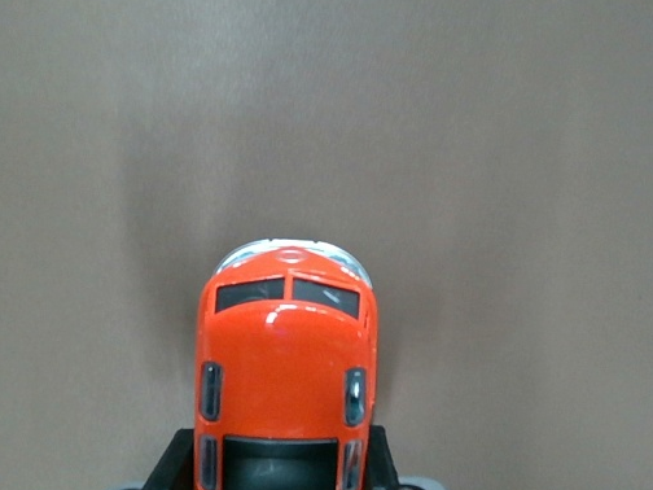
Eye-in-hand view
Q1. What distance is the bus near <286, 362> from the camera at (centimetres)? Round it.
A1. 12 centimetres.

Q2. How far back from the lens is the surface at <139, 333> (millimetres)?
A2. 154 millimetres.

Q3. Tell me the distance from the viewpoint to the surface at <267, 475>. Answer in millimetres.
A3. 122 millimetres.

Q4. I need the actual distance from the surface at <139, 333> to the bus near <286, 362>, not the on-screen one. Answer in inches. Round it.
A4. 2 inches.

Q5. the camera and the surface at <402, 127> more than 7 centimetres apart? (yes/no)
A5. Yes.

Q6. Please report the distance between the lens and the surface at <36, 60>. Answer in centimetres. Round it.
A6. 15 centimetres.

